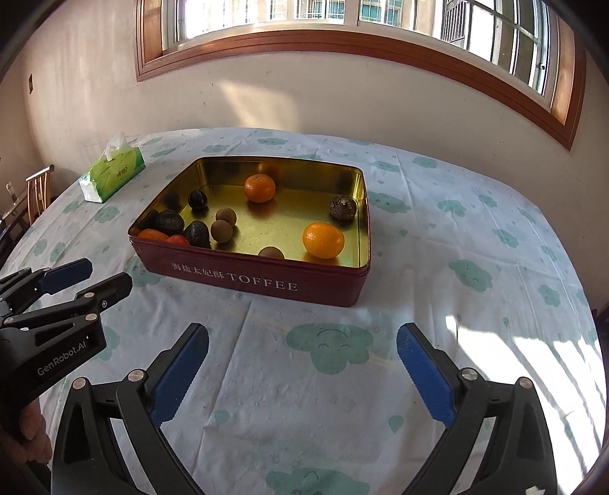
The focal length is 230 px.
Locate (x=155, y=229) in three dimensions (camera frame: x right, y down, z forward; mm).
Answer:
(-167, -34, 228)

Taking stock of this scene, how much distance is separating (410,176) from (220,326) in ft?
1.294

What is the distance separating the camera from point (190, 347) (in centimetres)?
8.5

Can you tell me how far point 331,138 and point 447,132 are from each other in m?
0.335

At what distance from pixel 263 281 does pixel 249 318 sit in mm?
34

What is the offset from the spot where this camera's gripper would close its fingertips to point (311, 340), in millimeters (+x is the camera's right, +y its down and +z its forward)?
(6, 30, 52)

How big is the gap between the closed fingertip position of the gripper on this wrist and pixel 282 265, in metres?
0.057

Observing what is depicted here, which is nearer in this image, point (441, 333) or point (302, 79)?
point (441, 333)

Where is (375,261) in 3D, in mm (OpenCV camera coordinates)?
(77, 3, 240)

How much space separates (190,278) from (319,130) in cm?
56.7

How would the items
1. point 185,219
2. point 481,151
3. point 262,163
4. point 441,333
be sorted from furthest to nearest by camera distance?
1. point 481,151
2. point 262,163
3. point 185,219
4. point 441,333

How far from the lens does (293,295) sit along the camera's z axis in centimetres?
20.1

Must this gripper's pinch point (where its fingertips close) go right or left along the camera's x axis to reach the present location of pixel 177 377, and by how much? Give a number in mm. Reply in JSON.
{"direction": "left", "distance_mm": 48}

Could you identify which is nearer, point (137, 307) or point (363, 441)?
point (363, 441)

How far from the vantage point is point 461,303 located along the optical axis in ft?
0.668

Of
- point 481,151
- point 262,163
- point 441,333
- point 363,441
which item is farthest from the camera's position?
point 481,151

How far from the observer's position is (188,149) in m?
0.456

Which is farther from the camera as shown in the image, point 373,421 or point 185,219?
point 185,219

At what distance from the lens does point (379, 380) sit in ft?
0.515

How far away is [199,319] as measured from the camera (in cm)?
18.8

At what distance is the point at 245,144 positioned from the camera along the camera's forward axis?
456mm

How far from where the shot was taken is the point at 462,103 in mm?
407

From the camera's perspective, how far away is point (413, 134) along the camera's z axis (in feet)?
1.718

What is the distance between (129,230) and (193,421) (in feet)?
0.616

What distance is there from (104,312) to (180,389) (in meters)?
0.197

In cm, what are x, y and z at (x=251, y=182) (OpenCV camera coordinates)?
(-6.6, -9.7, 28.4)

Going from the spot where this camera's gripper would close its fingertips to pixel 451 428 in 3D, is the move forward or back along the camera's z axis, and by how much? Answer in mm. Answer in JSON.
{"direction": "back", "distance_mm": 88}
